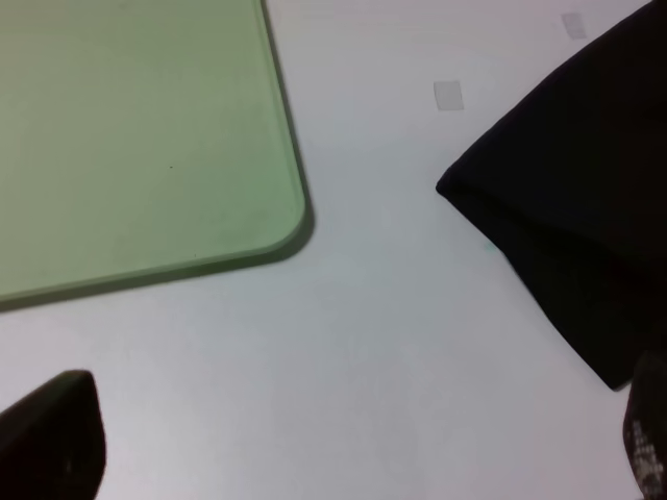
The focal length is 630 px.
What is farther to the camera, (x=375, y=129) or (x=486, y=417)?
(x=375, y=129)

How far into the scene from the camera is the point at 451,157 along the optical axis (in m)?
0.455

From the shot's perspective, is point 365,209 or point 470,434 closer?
point 470,434

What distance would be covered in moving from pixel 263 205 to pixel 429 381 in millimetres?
163

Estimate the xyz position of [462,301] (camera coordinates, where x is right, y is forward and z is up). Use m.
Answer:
(0.081, 0.397, -0.034)

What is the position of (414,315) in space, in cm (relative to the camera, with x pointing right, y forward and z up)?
(5.1, 39.3, -4.3)

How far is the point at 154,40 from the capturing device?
1.706 feet

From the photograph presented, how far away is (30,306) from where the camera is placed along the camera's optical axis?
0.402 metres

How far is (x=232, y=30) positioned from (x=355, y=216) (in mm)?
206

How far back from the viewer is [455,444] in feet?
1.156

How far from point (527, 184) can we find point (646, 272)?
9.0 centimetres

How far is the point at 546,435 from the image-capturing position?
1.160 feet

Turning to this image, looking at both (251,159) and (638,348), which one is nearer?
(638,348)

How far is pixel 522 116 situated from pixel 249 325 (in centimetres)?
23.7

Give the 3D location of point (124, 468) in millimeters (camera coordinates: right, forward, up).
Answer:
(-114, 349, -121)

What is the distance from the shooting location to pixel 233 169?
0.452 meters

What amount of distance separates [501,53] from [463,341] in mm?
249

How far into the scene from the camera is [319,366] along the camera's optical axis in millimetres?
377

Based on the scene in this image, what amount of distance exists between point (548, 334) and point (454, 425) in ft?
0.270

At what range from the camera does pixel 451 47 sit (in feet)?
1.676

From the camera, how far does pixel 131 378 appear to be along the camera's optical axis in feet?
1.233
